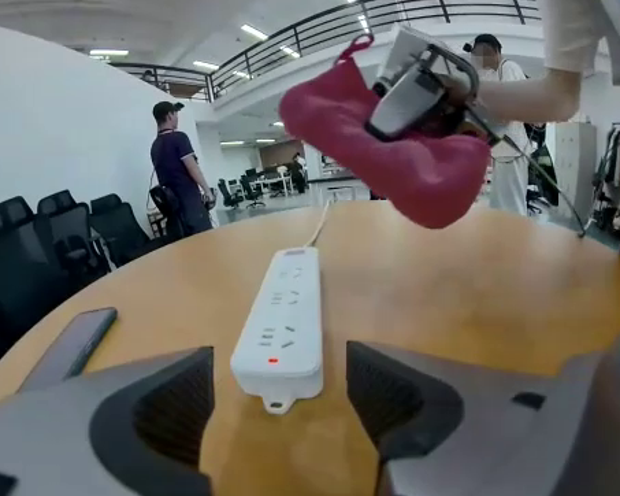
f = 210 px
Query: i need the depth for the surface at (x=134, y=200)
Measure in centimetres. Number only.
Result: 188
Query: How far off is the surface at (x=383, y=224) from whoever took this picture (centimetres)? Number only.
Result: 42
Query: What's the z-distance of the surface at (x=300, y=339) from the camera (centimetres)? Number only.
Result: 12
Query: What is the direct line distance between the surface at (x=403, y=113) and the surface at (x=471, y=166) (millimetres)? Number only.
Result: 56
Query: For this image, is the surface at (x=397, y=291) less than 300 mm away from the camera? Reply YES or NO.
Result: YES
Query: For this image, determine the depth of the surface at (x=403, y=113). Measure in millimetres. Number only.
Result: 122
